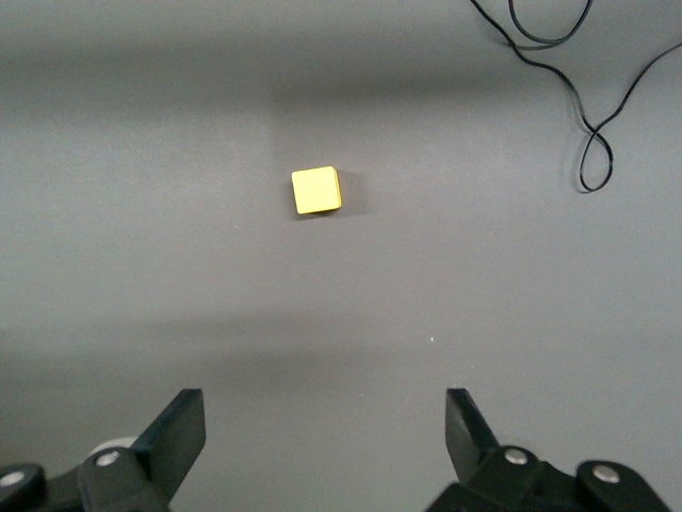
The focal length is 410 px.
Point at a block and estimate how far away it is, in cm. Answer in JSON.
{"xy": [315, 186], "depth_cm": 48.5}
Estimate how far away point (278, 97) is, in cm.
52.3
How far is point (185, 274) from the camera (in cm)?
56.2
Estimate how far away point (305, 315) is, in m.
0.56
